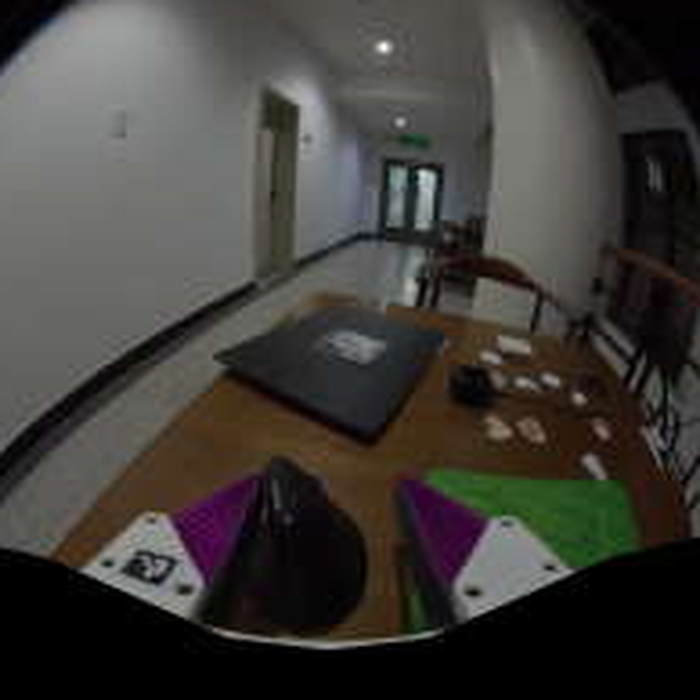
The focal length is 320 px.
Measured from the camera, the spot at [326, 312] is 1.9 feet away.
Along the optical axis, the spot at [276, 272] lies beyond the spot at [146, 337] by 6.4 feet.
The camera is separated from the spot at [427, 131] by 15.9 feet.
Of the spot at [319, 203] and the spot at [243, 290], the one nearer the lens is the spot at [243, 290].
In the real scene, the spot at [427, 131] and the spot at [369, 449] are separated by 21.2 feet, point to point.
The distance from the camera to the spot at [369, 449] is 1.0 feet.
